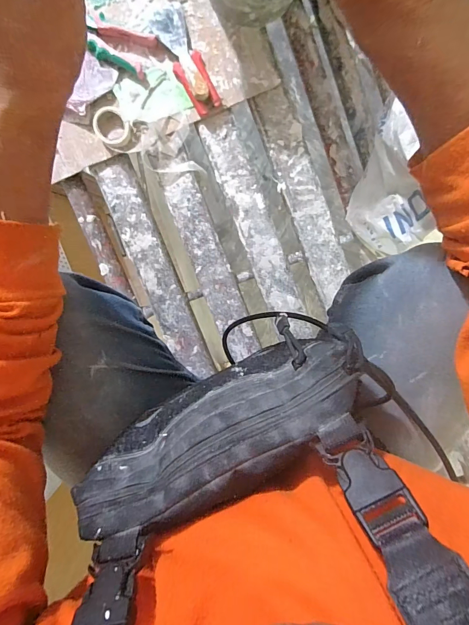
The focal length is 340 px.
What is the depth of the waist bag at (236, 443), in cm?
25.8
